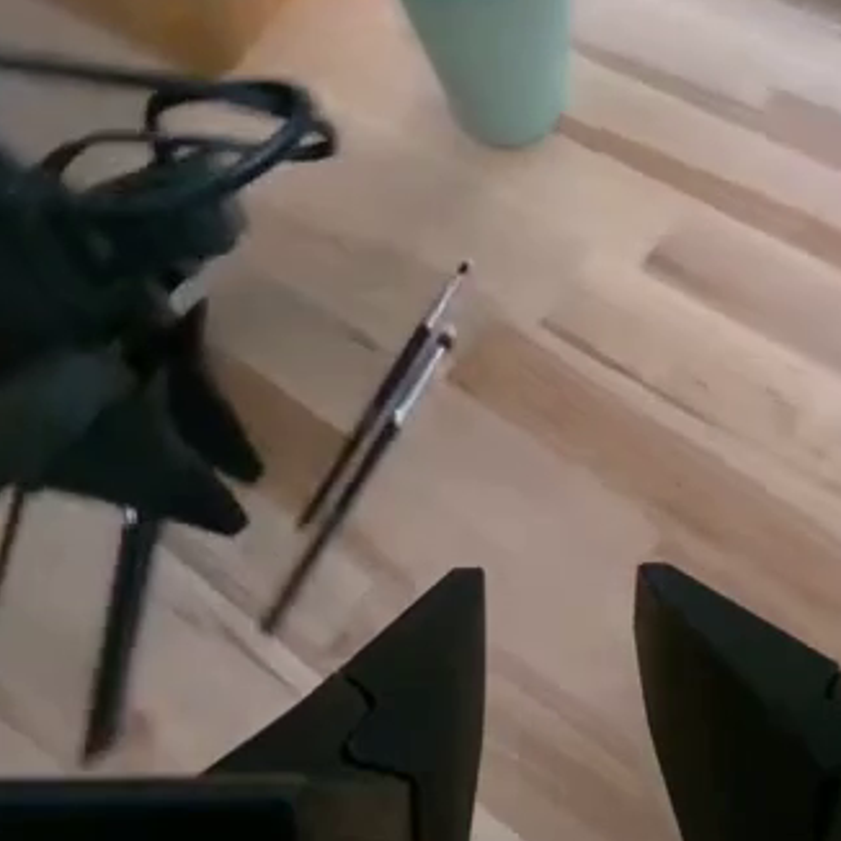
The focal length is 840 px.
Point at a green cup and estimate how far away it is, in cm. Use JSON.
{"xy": [491, 29], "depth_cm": 32.4}
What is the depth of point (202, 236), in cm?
29.0
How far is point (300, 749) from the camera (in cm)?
6.1
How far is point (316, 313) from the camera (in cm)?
39.6
